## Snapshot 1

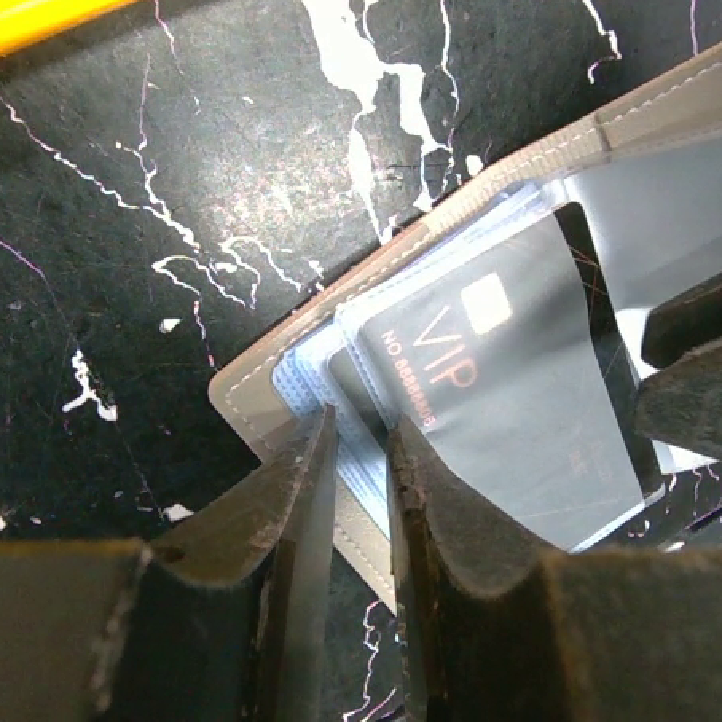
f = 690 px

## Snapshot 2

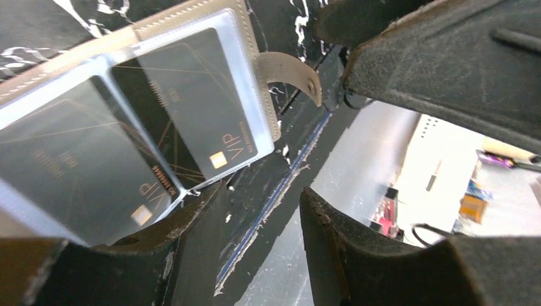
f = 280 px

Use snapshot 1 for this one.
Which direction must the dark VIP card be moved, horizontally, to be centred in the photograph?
left
